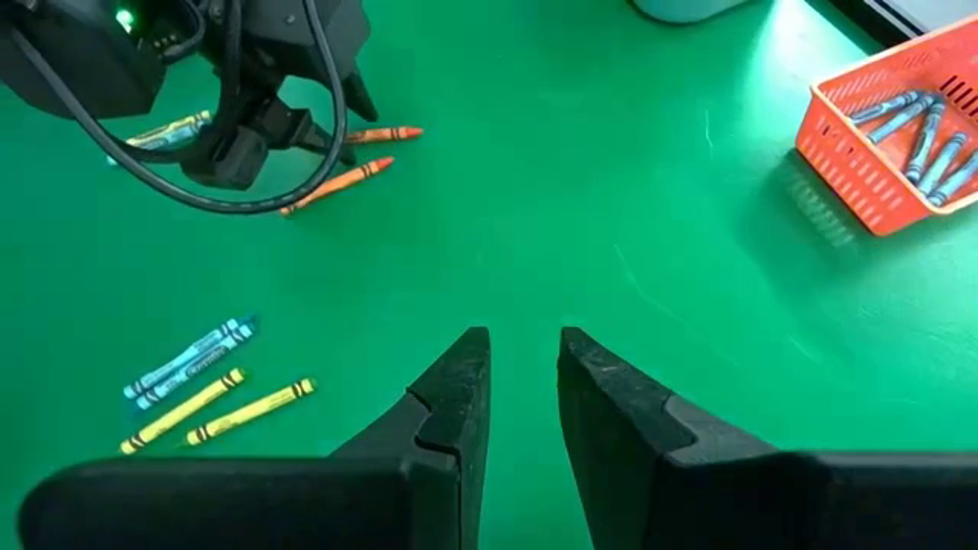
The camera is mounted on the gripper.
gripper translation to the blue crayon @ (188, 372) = 19.8 centimetres to the left, 11.3 centimetres down and 17.4 centimetres forward
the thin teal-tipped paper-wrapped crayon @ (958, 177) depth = 33.6 centimetres
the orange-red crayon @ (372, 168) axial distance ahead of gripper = 28.0 centimetres
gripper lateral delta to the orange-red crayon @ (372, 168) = 9.6 centimetres to the left
